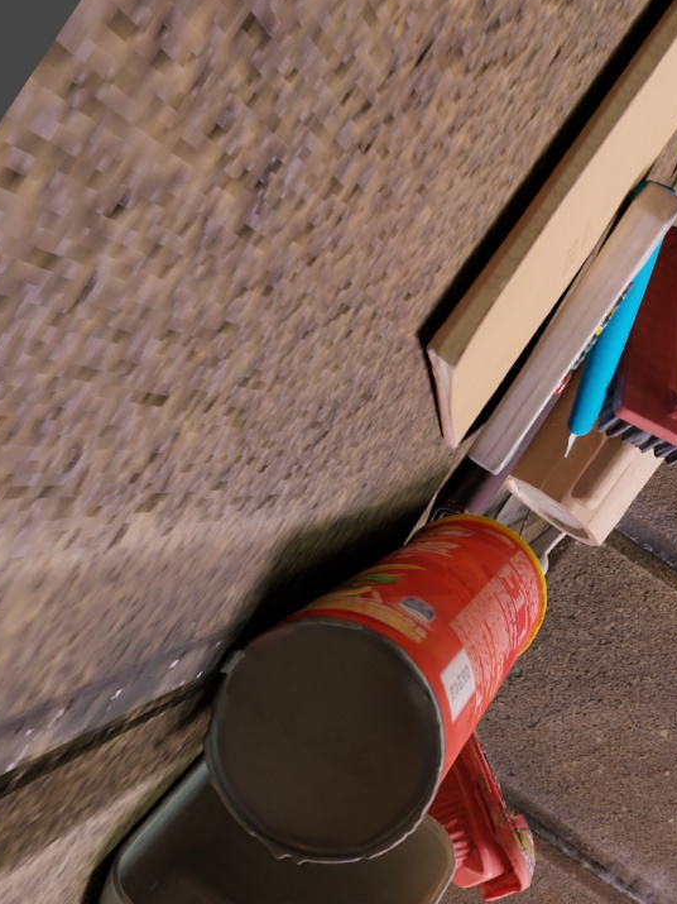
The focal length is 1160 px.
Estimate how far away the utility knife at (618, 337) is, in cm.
56.0
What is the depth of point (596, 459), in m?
0.678
